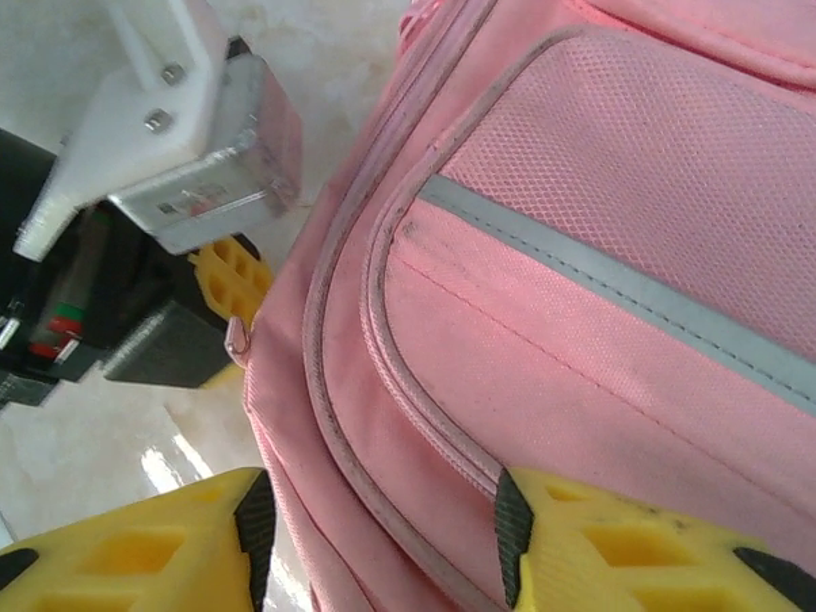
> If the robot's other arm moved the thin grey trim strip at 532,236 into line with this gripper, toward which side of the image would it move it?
left
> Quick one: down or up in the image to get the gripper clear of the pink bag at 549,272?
down
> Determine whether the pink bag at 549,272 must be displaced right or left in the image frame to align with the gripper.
left
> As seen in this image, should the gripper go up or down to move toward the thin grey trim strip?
up
